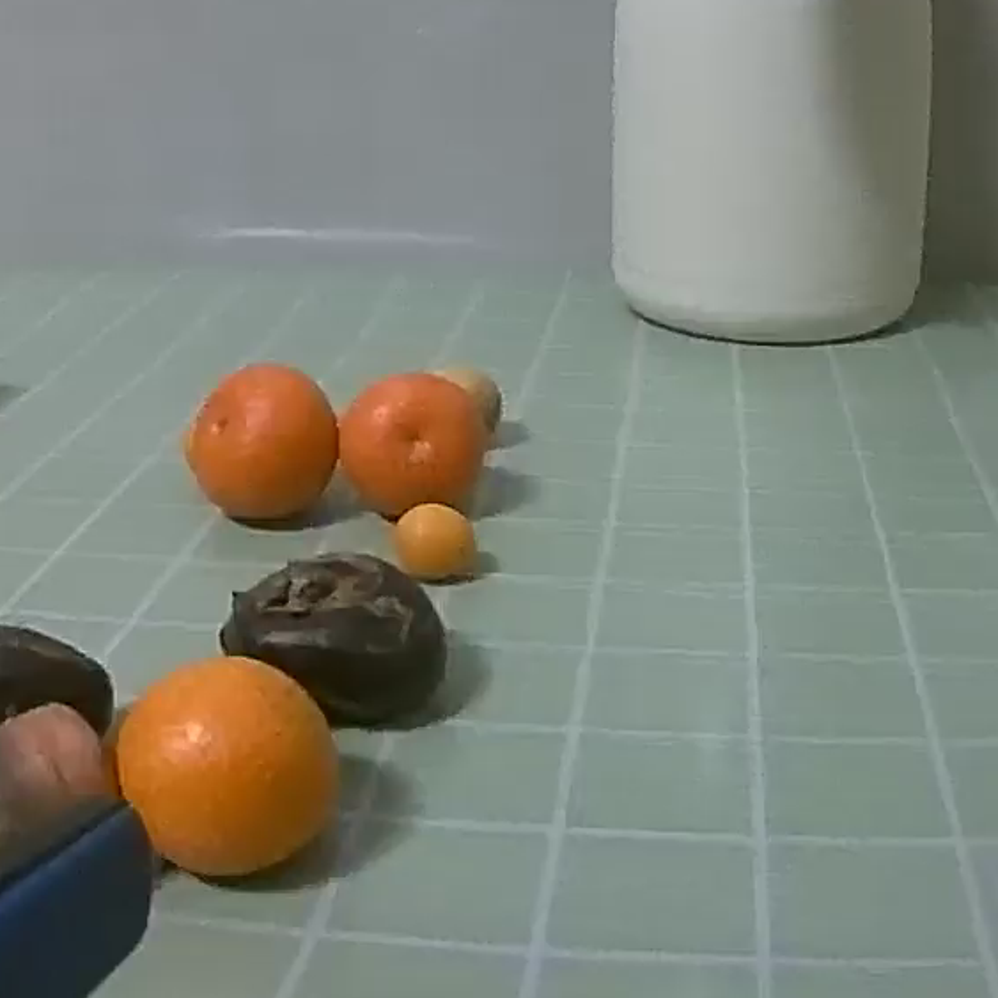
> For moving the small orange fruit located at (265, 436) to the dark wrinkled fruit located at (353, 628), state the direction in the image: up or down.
Down
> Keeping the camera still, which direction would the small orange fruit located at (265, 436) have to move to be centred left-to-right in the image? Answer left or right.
Right
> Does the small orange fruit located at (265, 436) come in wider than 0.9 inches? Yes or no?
Yes
